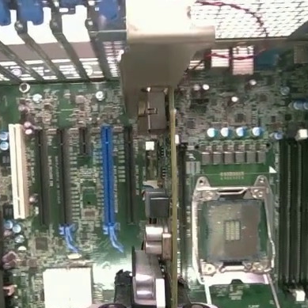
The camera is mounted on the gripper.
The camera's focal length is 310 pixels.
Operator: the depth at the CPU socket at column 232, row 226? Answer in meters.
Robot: approximately 0.293 m
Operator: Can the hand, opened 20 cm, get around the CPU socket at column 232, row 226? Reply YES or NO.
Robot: YES
